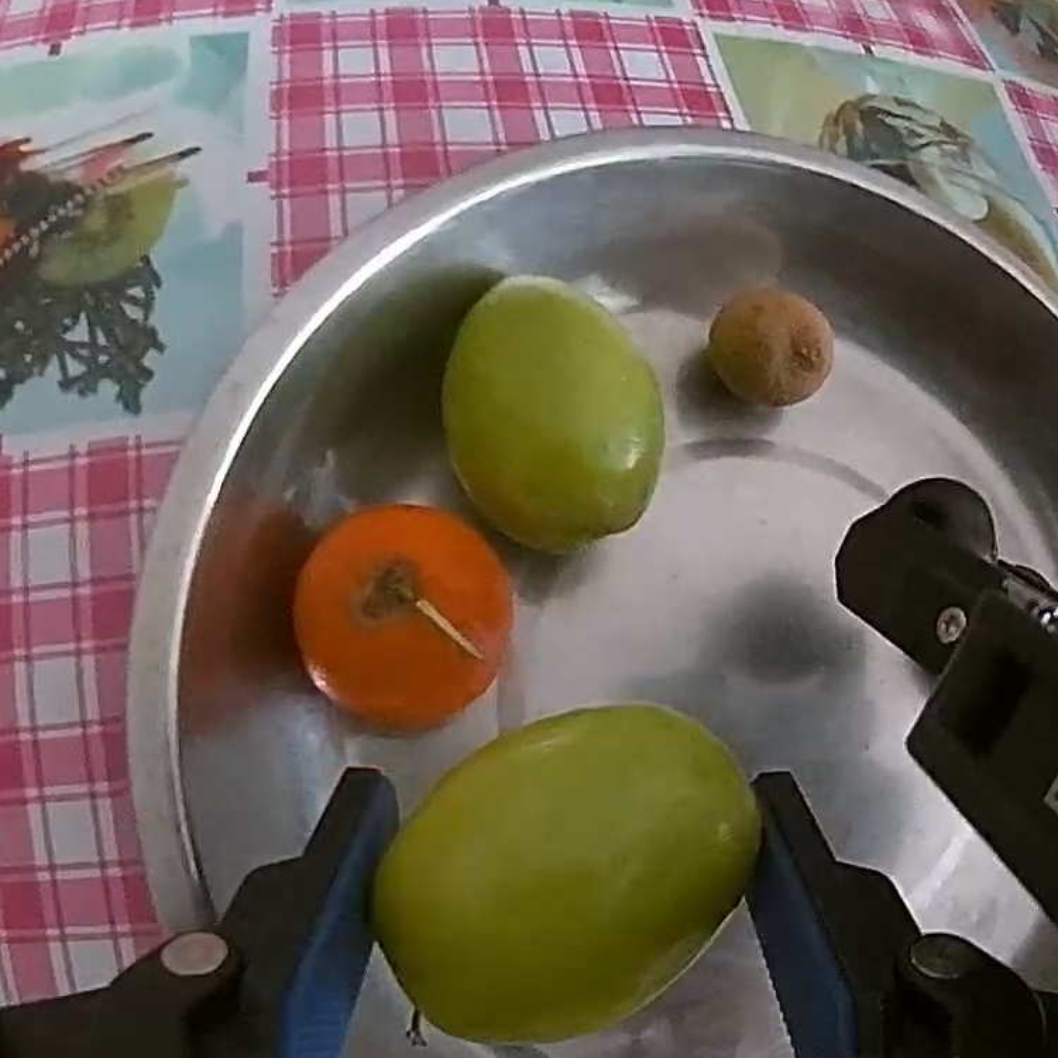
If the green fruit @ 560,876 is to end up where the small brown fruit @ 765,342 is now, must it go right or left in the camera view? -> right
Sweeping your eyes right to left across the picture, which one do you see second, the small brown fruit @ 765,342 or the green fruit @ 560,876? -> the green fruit
Should the photographer's focus distance for the small brown fruit @ 765,342 be set farther or nearer compared with that for the green fruit @ 560,876? -> farther
Rebuilding this photo as paper cutout layers, should the green fruit @ 560,876 be placed behind the small brown fruit @ 765,342? -> no
